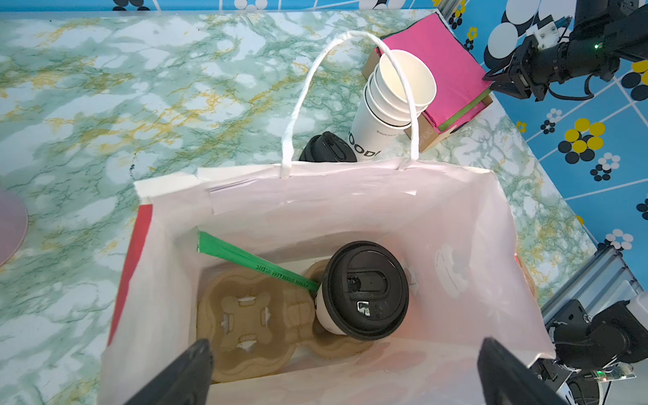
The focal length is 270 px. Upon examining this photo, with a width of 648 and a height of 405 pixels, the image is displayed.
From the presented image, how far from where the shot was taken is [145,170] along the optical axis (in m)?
0.383

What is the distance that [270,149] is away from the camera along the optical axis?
1.453 ft

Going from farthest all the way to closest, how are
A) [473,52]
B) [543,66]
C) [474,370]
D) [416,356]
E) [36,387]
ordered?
[473,52]
[543,66]
[36,387]
[416,356]
[474,370]

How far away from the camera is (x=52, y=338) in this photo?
303mm

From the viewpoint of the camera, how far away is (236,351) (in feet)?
1.047

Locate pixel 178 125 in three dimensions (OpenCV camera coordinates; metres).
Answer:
(-0.211, -0.107, 0.416)

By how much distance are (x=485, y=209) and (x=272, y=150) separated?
0.332 m

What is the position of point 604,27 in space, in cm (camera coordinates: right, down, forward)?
(41.0, -24.0, 36.1)

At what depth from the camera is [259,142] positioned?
44.1cm

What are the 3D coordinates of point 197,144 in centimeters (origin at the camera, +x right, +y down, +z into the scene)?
(-18.3, -8.1, 41.3)

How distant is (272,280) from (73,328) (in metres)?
0.203

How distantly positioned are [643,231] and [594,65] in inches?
15.76

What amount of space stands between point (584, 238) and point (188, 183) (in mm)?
785

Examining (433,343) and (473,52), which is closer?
(433,343)

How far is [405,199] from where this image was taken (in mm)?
226

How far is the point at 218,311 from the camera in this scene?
31.8 centimetres

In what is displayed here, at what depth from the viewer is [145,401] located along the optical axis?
70 mm

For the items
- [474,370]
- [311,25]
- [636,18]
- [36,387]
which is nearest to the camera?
[474,370]

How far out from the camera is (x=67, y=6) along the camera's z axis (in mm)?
450

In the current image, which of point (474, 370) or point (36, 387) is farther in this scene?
point (36, 387)

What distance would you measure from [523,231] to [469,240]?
1.458ft

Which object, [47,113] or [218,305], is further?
[47,113]

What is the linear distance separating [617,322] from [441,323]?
0.298m
